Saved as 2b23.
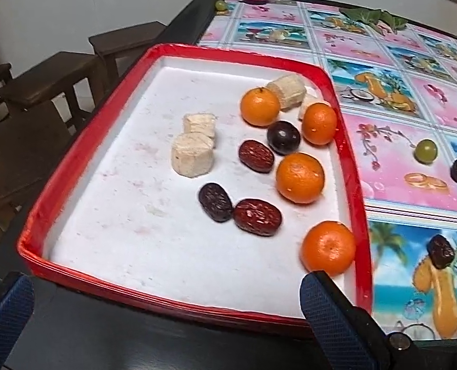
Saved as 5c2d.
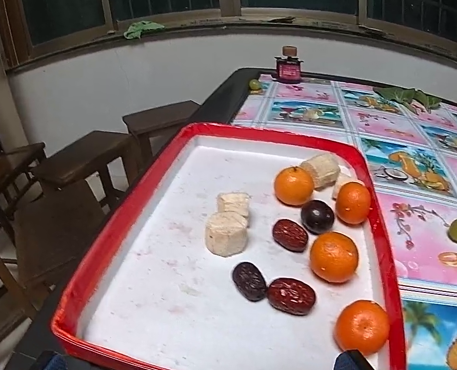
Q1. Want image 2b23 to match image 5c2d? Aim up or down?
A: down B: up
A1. B

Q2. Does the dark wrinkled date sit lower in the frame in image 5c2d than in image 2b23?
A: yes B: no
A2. A

